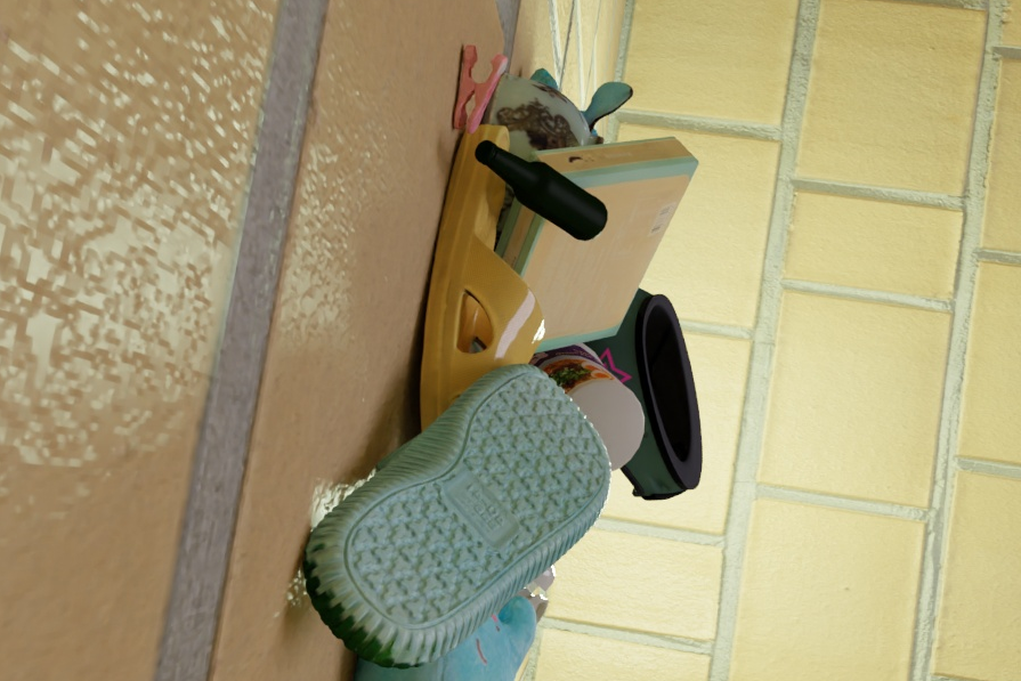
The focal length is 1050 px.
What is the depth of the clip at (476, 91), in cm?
70.3
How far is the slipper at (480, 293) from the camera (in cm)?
72.6
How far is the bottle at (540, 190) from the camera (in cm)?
70.8
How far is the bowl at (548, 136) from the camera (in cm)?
88.1
